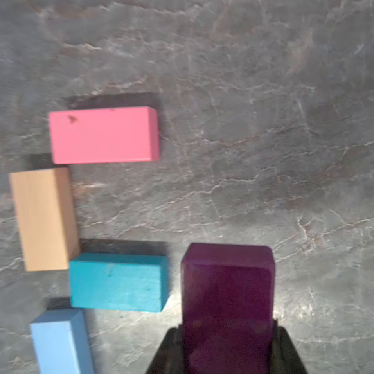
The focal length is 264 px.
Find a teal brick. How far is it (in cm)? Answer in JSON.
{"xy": [119, 281], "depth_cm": 16.5}
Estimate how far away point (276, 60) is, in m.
0.156
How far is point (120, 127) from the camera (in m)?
0.152
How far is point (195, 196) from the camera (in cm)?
16.8
